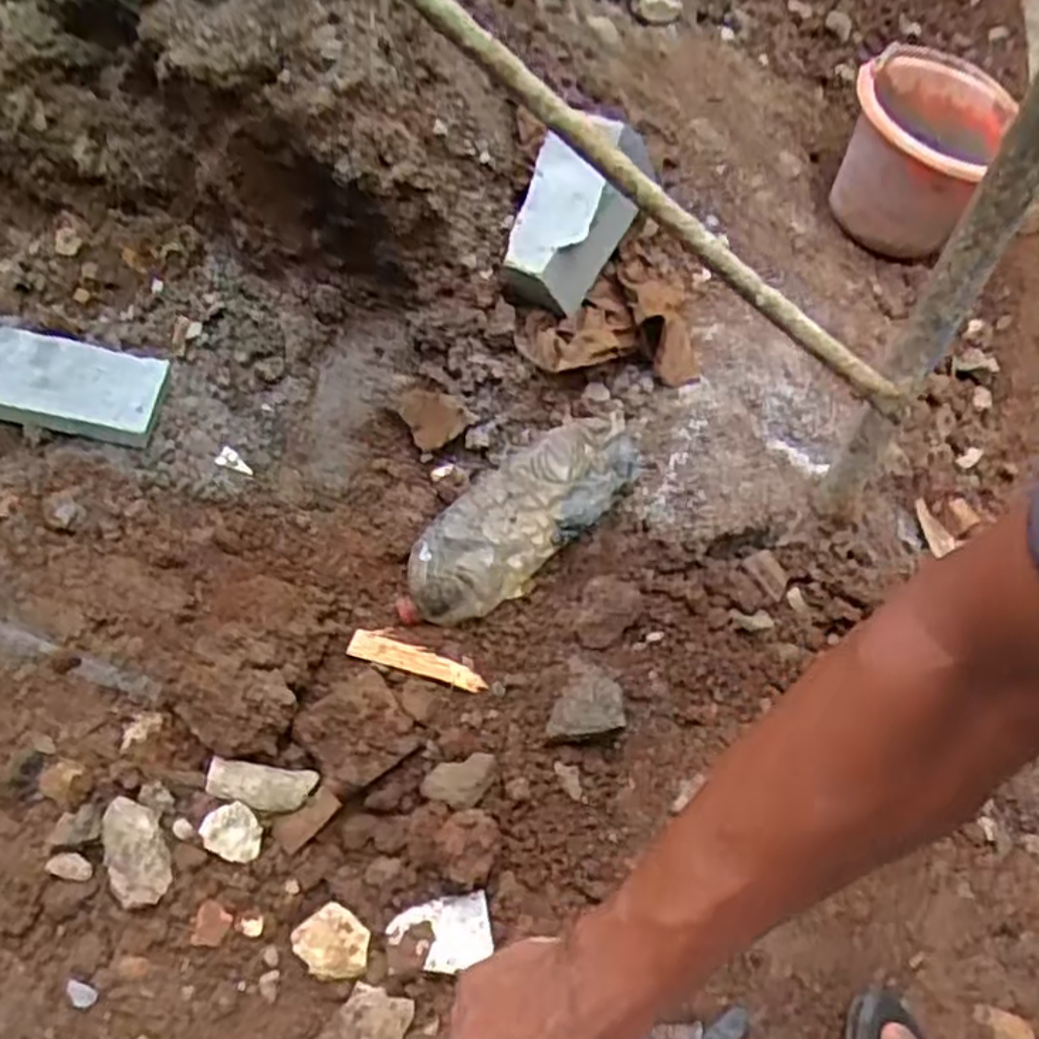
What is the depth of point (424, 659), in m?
0.903
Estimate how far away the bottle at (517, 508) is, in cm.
96.7
